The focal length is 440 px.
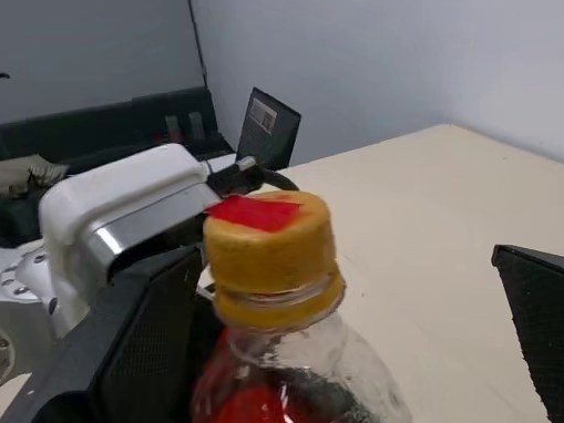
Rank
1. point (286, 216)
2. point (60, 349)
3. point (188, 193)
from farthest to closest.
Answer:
point (188, 193)
point (286, 216)
point (60, 349)

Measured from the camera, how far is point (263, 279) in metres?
0.086

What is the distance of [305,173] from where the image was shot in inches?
29.34

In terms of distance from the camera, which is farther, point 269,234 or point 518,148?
point 518,148

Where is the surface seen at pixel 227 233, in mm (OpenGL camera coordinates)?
(-11, -4, -87)

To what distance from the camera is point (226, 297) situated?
93 mm

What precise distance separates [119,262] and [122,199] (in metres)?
0.018

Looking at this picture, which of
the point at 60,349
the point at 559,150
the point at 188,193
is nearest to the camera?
the point at 60,349

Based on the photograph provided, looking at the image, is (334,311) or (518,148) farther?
(518,148)

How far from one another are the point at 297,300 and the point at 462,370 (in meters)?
0.320

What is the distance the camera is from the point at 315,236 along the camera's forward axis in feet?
0.285

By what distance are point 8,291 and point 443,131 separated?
76.7 cm

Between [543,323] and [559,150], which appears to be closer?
[543,323]

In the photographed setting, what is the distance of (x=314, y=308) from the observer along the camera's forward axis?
3.63 inches

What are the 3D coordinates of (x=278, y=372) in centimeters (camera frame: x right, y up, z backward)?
(-0.1, -3.9, -10.4)

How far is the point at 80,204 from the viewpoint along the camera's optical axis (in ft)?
0.385

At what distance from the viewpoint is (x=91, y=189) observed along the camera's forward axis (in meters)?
0.121

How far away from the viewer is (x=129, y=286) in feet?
0.247

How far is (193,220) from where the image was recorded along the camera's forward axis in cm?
12.3

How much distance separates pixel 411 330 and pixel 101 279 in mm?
340

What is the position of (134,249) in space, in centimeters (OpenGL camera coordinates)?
(-3.8, -1.0, -11.4)
